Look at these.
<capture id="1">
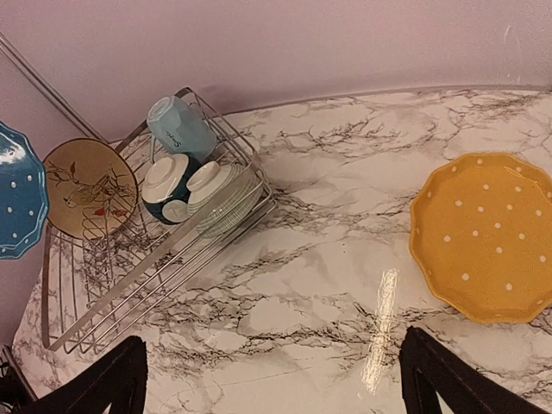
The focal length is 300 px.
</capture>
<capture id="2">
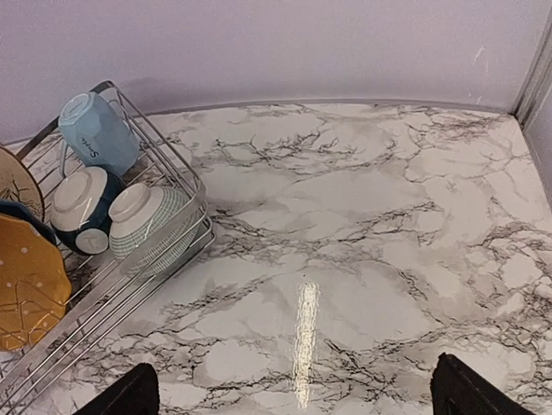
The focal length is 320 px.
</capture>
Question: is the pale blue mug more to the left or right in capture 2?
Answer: Left.

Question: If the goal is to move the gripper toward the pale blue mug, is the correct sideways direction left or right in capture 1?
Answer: Left.

